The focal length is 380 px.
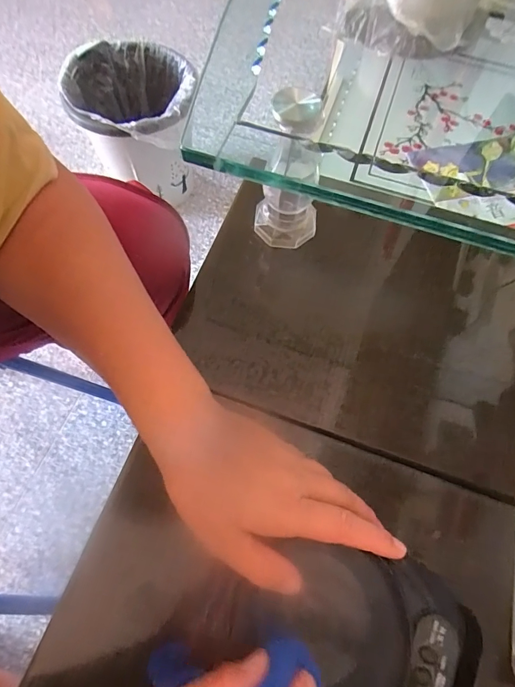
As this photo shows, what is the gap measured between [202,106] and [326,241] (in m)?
0.87

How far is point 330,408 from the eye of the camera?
40.1 cm

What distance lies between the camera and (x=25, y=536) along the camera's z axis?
26.40 inches

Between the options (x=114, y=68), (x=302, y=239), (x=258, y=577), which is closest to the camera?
(x=258, y=577)

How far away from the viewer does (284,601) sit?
0.27 m

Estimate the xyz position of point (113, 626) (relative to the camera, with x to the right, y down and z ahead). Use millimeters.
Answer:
(-159, 311, 429)

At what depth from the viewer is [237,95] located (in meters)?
1.12

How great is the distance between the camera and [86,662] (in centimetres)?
40.6

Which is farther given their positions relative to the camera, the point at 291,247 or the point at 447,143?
the point at 447,143

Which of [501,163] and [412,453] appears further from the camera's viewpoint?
[501,163]

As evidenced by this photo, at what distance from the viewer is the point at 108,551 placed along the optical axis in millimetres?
476

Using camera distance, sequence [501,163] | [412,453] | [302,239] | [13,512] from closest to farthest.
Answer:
1. [412,453]
2. [302,239]
3. [501,163]
4. [13,512]

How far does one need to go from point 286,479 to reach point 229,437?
0.155 feet

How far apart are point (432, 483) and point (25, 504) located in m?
0.69

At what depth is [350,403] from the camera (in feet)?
1.33

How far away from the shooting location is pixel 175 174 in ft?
2.87

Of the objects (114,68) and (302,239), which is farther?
(114,68)

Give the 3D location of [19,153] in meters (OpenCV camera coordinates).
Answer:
(-0.158, -0.126, 0.248)

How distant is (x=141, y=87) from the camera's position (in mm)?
839

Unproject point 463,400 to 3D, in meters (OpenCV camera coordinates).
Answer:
(0.304, 0.083, 0.571)

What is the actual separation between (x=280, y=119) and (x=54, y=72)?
1.27 meters

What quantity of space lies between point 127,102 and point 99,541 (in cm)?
87.9

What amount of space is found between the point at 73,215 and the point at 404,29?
733 mm
